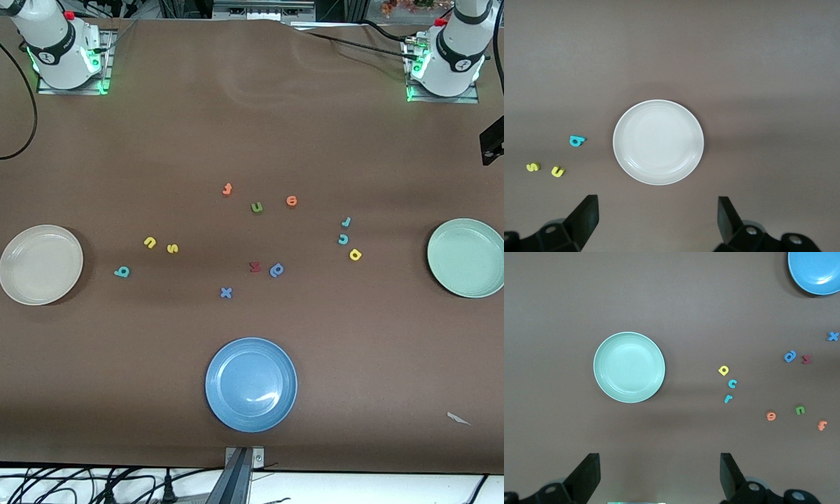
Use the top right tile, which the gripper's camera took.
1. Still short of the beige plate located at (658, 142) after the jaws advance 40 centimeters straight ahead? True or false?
false
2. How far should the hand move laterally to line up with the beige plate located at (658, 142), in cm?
Approximately 1.9 centimeters to the left.
